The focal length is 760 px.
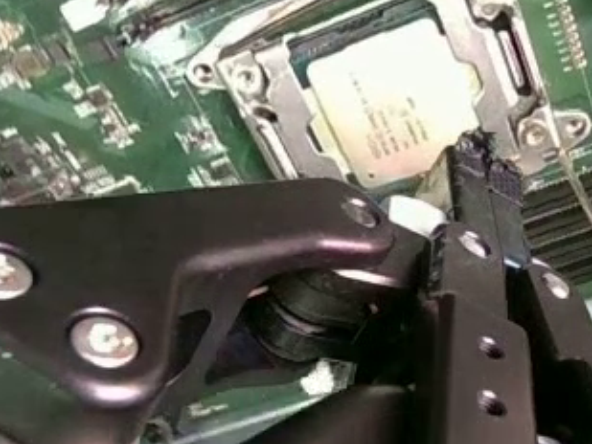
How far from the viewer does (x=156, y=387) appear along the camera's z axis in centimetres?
7.3

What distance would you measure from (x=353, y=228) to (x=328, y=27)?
0.110 m

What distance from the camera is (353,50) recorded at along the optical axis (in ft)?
0.677

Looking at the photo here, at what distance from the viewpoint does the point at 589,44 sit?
20.4 cm

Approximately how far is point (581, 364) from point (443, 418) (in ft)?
0.101

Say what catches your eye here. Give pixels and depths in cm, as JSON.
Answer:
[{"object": "cpu cover", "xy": [502, 66], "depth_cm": 20.4}]

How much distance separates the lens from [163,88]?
0.228 metres

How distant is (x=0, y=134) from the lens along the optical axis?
24.2 centimetres

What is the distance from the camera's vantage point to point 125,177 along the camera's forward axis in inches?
9.62

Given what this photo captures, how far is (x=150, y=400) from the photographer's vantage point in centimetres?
7.2

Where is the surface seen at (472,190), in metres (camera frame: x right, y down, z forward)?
(0.035, -0.006, 0.145)

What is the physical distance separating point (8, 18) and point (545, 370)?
0.182 m

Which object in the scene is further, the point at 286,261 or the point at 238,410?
the point at 238,410

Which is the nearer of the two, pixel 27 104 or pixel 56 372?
pixel 56 372

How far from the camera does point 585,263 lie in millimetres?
237

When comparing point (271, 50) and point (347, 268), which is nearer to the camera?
point (347, 268)

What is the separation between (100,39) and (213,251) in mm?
128

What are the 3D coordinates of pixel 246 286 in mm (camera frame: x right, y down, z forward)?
(-6, 8, 99)
